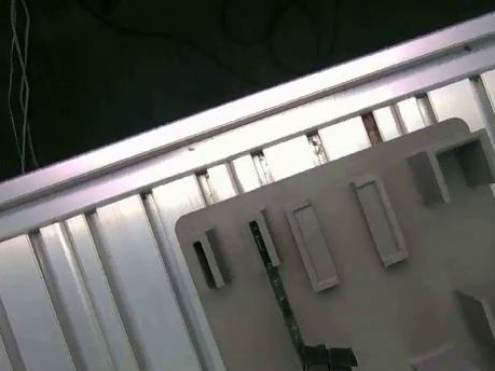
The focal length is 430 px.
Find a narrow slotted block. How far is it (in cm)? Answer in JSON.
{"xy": [379, 213], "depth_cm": 27.4}
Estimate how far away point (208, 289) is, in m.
0.28
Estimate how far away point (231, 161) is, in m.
0.29
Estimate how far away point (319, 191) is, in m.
0.28
